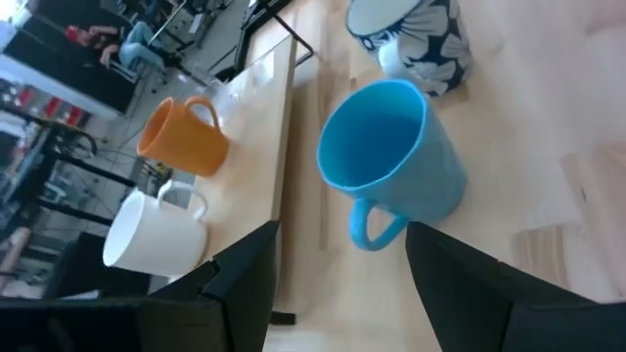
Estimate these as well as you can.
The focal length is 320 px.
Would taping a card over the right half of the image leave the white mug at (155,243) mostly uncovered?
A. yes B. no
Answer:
A
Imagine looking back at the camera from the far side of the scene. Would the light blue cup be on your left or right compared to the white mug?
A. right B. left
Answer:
B
